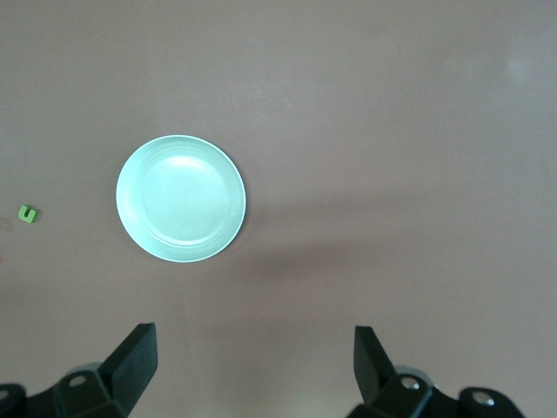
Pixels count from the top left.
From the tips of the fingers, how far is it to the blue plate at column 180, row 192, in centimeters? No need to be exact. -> 41 cm
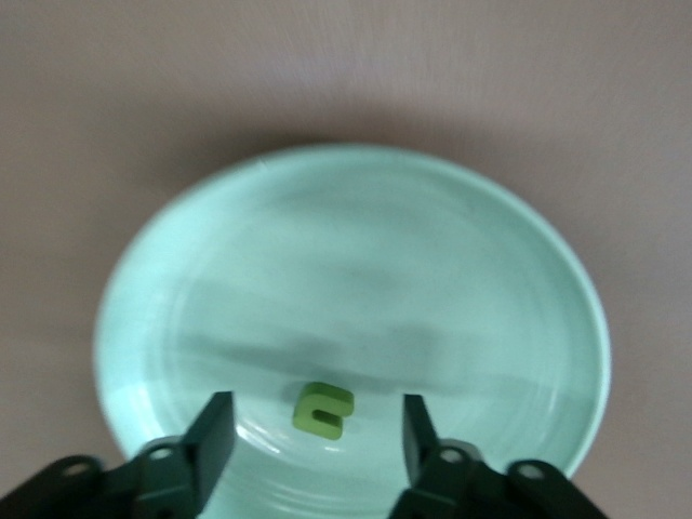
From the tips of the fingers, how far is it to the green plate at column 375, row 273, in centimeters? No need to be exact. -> 6 cm
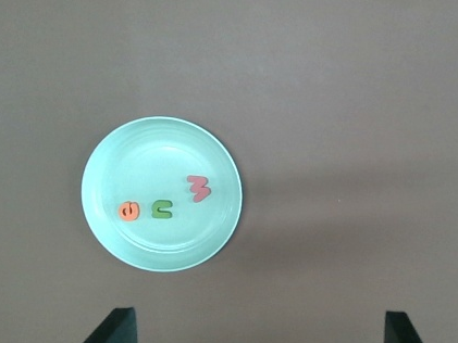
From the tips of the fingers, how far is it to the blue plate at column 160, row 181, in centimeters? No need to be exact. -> 41 cm
